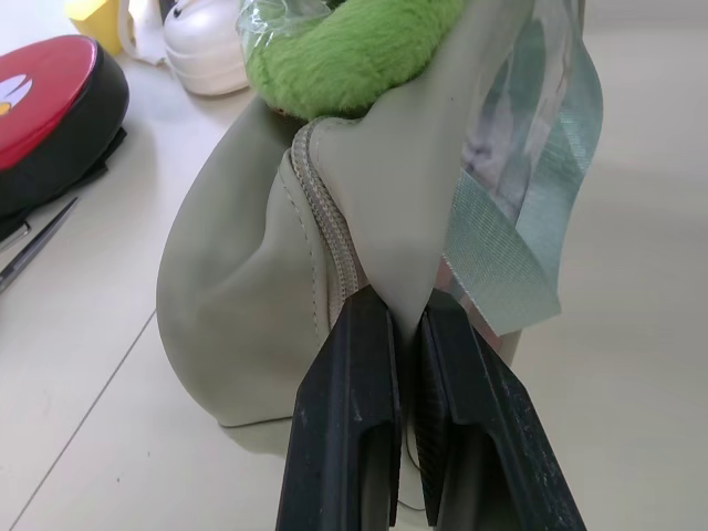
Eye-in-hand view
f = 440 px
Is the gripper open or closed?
It is mostly closed, with its jaws pinching grey-green material.

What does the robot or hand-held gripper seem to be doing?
Gripping and handling a bag

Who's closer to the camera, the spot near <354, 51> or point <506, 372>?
Point <506, 372>

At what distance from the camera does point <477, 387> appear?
6.4 centimeters

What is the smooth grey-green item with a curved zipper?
A bag or pouch

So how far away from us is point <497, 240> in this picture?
11.7 centimeters

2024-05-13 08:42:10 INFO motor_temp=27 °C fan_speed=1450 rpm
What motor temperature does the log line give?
27 °C

